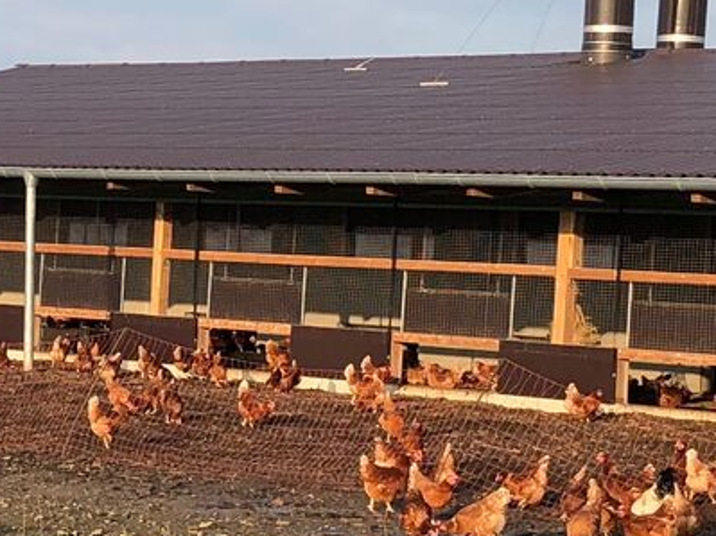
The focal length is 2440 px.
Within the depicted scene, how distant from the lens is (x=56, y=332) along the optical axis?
22.8 meters

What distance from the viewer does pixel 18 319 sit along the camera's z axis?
22527 mm

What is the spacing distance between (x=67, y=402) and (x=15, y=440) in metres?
1.89

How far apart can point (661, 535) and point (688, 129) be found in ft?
30.3

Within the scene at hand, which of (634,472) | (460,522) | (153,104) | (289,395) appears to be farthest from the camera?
(153,104)

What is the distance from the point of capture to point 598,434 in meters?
18.0

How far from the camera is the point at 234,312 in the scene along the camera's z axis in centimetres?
2174

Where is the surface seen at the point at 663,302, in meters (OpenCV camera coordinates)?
(2.34, 0.27, 19.45)

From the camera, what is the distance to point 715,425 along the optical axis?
18702 mm

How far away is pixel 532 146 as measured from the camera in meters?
20.3

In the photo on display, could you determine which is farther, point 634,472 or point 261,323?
point 261,323

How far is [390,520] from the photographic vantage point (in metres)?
13.3

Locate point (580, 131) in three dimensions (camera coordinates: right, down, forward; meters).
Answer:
(1.89, -1.17, 21.47)

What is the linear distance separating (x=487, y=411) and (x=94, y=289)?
15.7 feet

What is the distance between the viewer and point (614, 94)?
25.5m

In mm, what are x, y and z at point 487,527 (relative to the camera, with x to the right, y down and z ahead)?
(625, 1284, 12214)

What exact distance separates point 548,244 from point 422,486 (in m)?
7.82

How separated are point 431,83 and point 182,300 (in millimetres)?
6898

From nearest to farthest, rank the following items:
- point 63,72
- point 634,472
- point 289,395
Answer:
point 634,472 < point 289,395 < point 63,72

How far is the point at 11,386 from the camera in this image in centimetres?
1934

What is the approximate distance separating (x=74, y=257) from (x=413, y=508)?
10.8 m

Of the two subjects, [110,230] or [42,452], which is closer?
[42,452]

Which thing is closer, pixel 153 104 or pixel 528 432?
pixel 528 432
